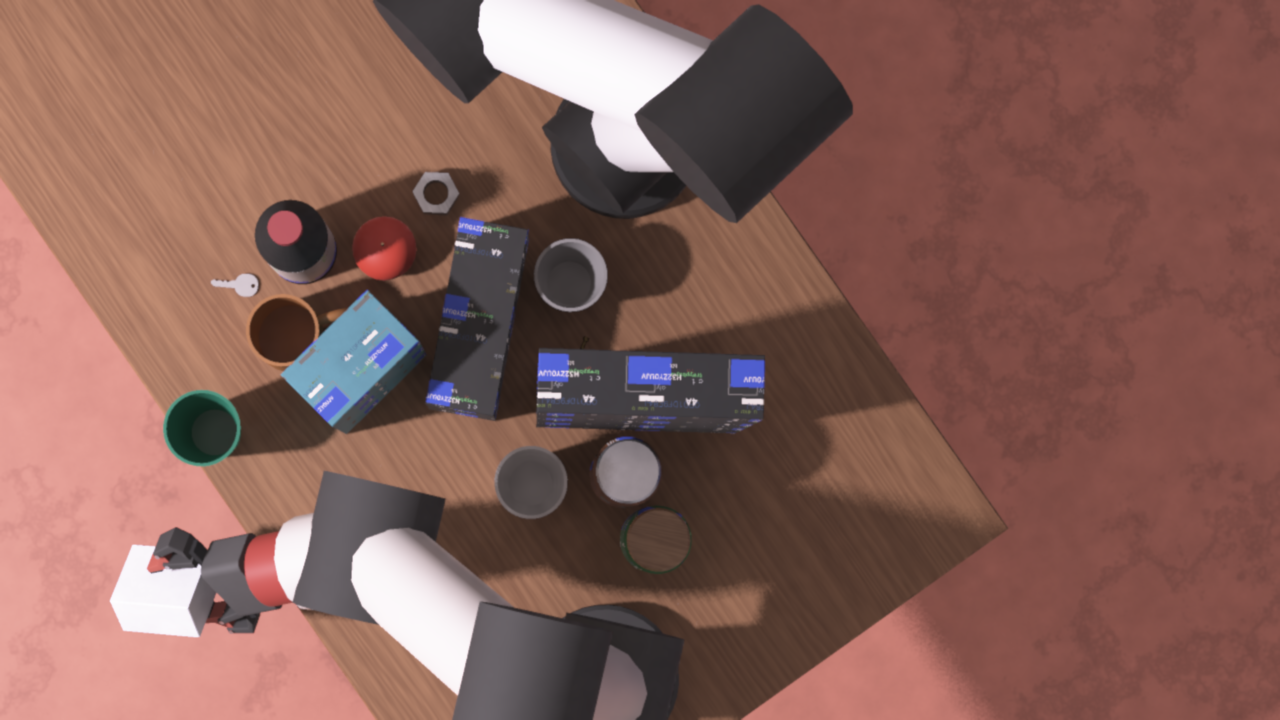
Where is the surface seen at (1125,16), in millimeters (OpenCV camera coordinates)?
(640, -453, 3232)

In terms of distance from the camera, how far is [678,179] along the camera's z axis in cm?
235.2

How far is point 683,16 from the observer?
3.205 m

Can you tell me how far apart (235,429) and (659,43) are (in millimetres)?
738

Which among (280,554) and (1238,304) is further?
(1238,304)

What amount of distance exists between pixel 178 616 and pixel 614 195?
0.543 m

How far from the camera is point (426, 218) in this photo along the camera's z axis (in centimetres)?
237.4

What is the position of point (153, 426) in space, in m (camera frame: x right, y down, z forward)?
(-0.622, 0.085, 3.136)

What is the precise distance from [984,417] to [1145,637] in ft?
1.155

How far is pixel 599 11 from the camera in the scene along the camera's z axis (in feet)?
6.025

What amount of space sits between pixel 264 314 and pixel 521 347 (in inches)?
9.74

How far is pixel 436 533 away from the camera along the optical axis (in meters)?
2.100

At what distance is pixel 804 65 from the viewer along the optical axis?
1.754 meters

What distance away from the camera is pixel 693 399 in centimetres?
208.0

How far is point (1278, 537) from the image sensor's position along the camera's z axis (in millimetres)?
3192

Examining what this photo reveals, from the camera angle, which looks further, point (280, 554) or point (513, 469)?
point (513, 469)

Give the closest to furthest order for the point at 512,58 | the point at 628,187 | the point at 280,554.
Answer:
the point at 512,58 < the point at 280,554 < the point at 628,187
